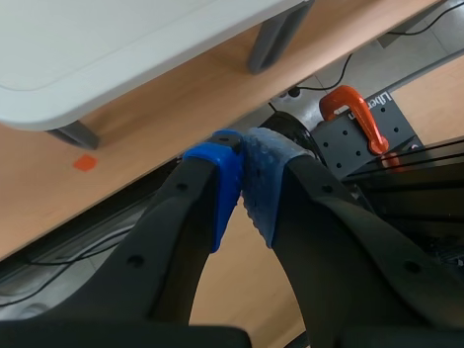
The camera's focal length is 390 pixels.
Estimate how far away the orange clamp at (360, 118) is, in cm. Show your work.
Real span ≈ 10.0 cm
Endpoints: (326, 95), (386, 137)
Span in the image = √((386 − 326)² + (137 − 95)²) = 73 px
Depth = focal length × real span / span in the image = 390 × 10.0 / 73 = 53.4 cm
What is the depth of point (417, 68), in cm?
139.0
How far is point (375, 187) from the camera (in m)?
0.398
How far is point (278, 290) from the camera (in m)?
0.468
